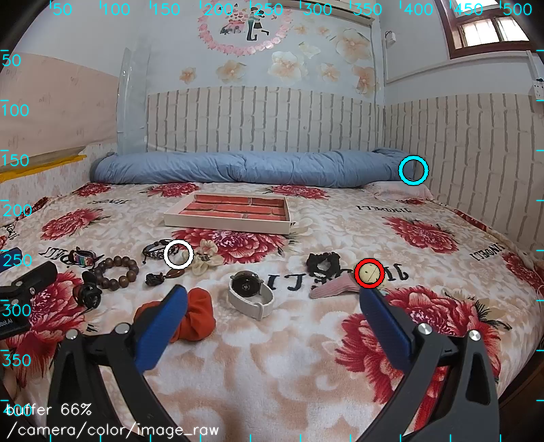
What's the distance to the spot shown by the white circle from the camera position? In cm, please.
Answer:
around 39.2 cm
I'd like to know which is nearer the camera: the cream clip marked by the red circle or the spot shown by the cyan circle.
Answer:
the cream clip marked by the red circle
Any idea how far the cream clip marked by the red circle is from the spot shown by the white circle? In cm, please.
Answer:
around 35.5 cm
